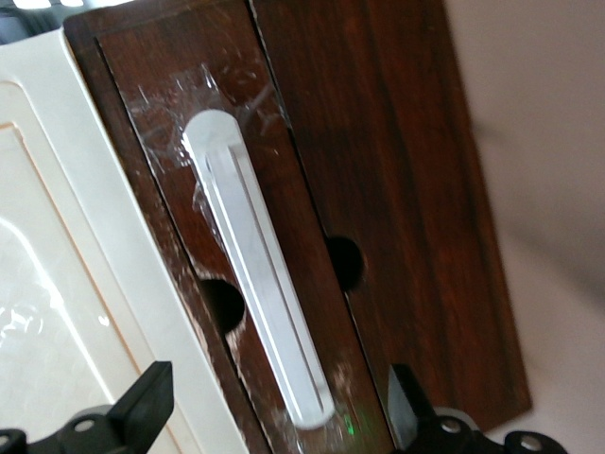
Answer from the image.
Give a pixel on a cream-white panel, and its distance along the optical axis in cm.
x=65, y=284, 21.0 centimeters
Distance between the point at x=286, y=161 and the point at x=95, y=382 please
approximately 18.2 centimeters
Where in the image can you see the white bar handle?
x=258, y=284
Depth to the point at x=484, y=305, please.
approximately 28.1 centimeters
